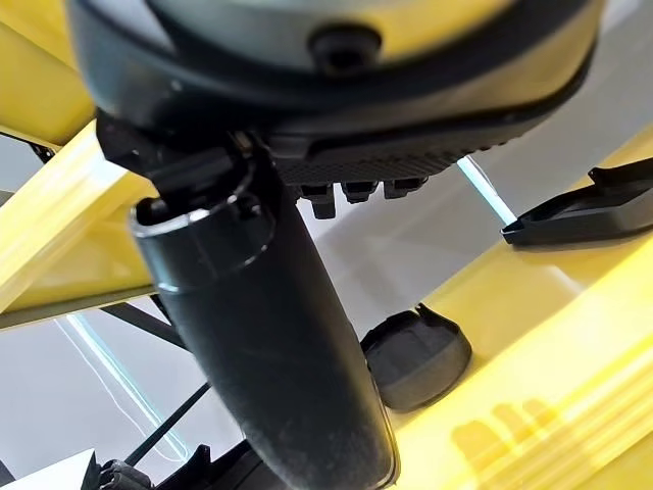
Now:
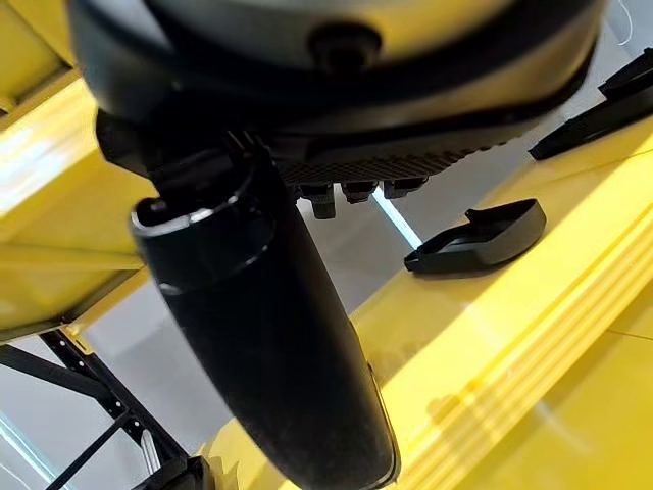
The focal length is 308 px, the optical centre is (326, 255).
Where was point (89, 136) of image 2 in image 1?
hidden
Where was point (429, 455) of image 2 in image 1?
[549, 446]
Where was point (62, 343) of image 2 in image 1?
hidden
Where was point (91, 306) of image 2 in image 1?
hidden
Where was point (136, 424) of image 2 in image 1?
hidden
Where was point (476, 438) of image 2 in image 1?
[612, 433]
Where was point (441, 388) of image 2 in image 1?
[564, 372]
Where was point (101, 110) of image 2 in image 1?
on the gripper
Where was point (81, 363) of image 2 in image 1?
hidden
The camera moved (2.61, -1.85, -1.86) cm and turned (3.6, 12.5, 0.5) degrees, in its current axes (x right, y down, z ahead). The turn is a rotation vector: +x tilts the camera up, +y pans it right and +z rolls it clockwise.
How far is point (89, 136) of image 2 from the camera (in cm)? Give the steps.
In image 1: hidden, so can't triangulate
Depth ≈ 24.4 cm
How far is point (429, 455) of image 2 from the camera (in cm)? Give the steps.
In image 1: (549, 446)
Lens distortion: small
Without the rotation = (549, 446) rotated by (-3.6, -12.5, -0.5) degrees = (467, 447)
Shift in x = 467 - 429 = 38 px
Pixels from centre = 467 - 326 = 141 px
Depth = (focal length * move right - pixels from centre * move ahead) / shift = (308 * 2.61 - 141 * (-1.86)) / 38 = (803.88 - (-262.26)) / 38 = 1066.14 / 38 = 28.1 cm
